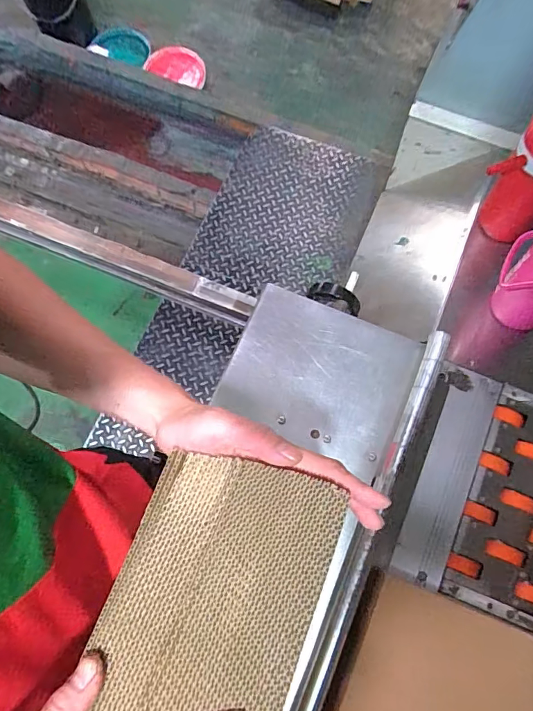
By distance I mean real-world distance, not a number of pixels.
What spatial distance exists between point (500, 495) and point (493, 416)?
0.151m

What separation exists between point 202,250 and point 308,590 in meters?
1.552

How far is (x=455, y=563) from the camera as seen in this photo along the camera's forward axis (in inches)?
29.24

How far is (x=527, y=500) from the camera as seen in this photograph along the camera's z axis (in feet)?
2.561

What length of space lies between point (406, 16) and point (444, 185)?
5.304 feet

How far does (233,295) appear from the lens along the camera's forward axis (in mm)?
998

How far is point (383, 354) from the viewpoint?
763 mm

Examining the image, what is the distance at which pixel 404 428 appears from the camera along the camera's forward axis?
66.1cm

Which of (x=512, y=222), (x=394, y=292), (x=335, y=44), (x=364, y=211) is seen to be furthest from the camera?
(x=335, y=44)

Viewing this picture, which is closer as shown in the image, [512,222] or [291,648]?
[291,648]

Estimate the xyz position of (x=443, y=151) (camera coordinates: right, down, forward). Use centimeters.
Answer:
(42.7, -47.9, 111.8)

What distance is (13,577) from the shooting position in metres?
0.270

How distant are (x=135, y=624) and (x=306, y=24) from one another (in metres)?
2.829

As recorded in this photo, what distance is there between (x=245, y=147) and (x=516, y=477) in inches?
64.61

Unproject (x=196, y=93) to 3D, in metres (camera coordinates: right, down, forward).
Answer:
(-0.334, -1.258, 2.386)

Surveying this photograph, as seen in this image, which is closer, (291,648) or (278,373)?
(291,648)

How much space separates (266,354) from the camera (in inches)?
30.07

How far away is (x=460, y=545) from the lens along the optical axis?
75.4 cm

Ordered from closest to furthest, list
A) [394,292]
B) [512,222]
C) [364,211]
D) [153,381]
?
[153,381] < [512,222] < [394,292] < [364,211]

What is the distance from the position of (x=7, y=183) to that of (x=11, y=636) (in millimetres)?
2398

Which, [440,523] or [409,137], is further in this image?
[409,137]

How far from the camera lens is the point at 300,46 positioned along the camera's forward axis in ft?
8.186

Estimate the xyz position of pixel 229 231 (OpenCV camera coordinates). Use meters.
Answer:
(-0.135, -0.451, 1.750)
